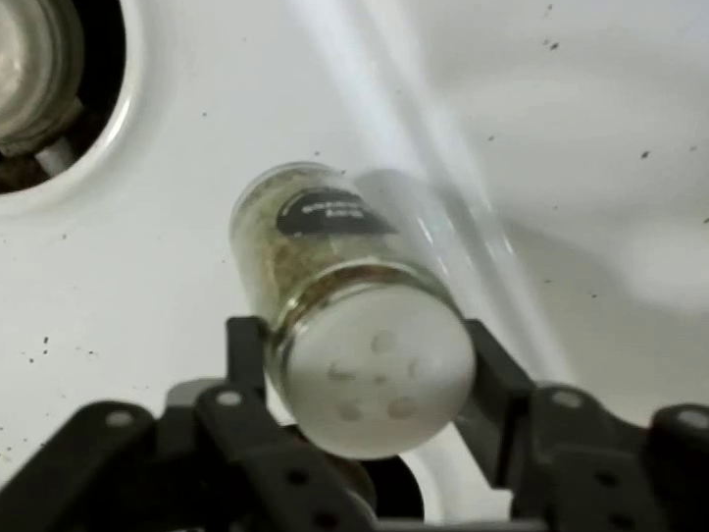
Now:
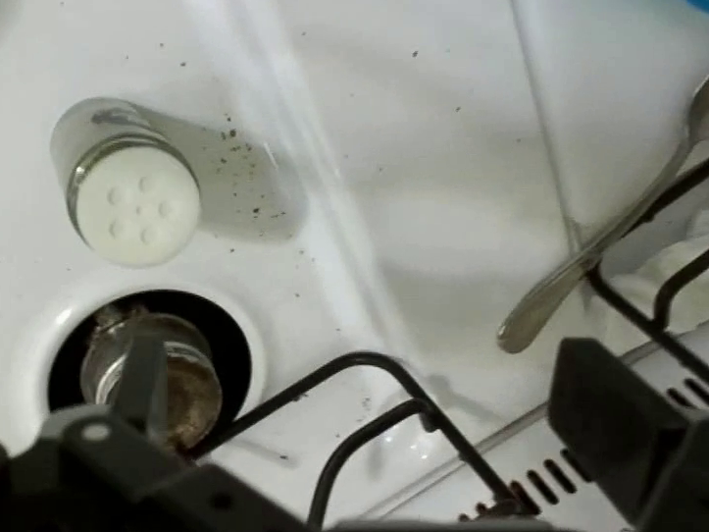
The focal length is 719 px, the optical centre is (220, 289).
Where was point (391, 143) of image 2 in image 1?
[618, 263]
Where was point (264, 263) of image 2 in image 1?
hidden
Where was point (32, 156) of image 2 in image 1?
[173, 277]
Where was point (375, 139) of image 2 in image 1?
[594, 258]
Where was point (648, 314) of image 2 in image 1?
out of view
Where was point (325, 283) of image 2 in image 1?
hidden
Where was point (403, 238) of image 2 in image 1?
[634, 378]
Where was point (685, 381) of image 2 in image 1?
out of view
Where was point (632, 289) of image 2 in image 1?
out of view
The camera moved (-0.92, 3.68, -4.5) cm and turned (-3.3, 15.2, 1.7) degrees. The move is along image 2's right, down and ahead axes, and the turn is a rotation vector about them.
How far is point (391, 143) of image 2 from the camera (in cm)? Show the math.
In image 1: (618, 263)
Lens distortion: small
With the camera's turn undone = (618, 263) rotated by (3.3, -15.2, -1.7) degrees = (396, 218)
Disparity in y = 218 - 143 = 75 px
Pixels from centre = 218 - 289 = -71 px
Depth = (focal length × move down - pixels from centre × move ahead) / disparity = (719 × 3.68 - (-71) × (-4.5)) / 75 = (2645.92 - 319.5) / 75 = 2326.42 / 75 = 31.0 cm
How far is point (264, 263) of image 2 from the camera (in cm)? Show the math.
In image 1: hidden, so can't triangulate
Estimated depth ≈ 34.3 cm
